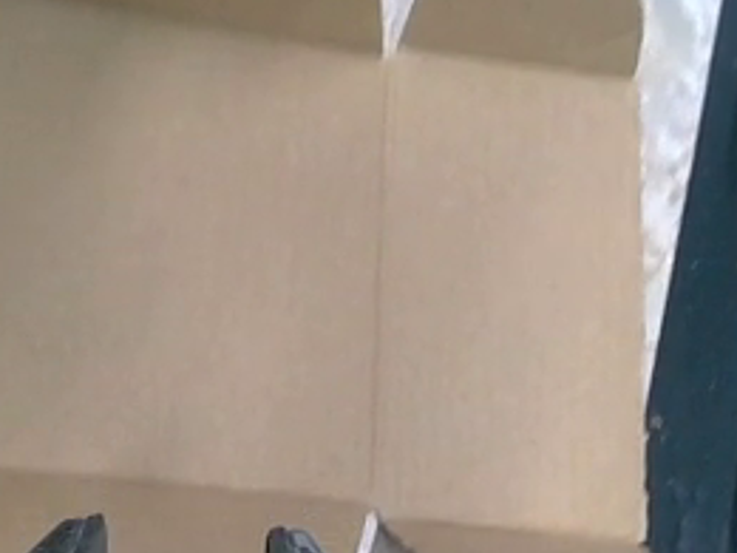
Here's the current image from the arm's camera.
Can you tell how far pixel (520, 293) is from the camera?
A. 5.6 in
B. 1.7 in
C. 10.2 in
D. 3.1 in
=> C.
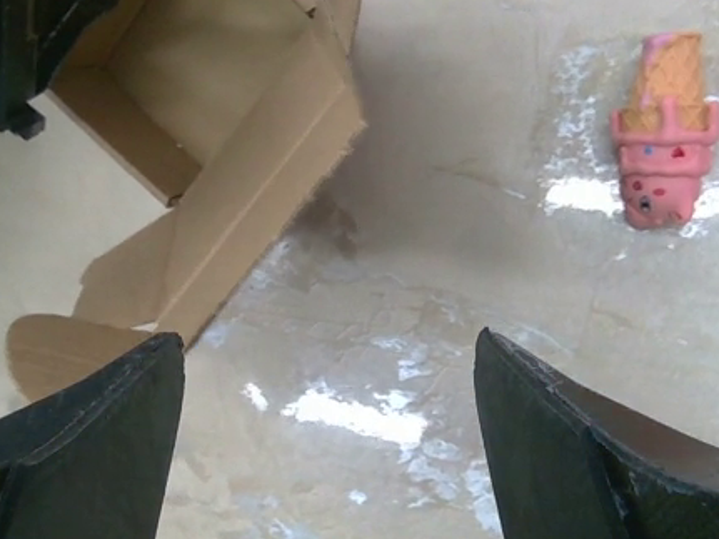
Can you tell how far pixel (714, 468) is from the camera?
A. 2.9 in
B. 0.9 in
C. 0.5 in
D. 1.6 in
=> A.
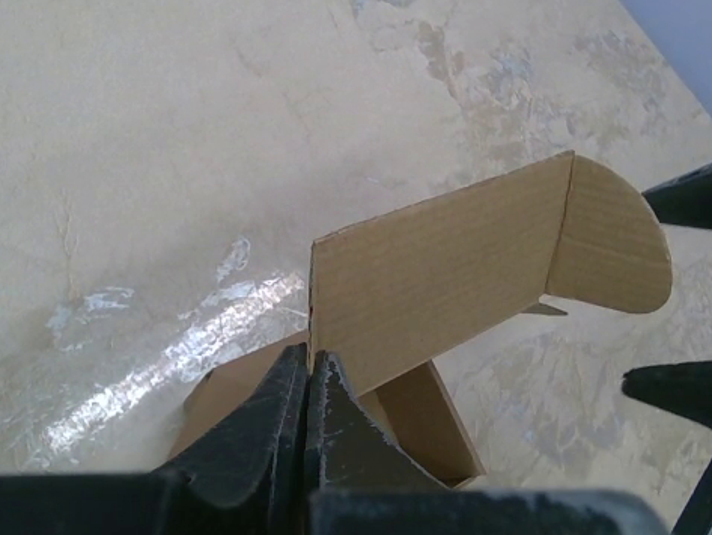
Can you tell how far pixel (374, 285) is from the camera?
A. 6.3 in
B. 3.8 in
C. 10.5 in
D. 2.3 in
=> A.
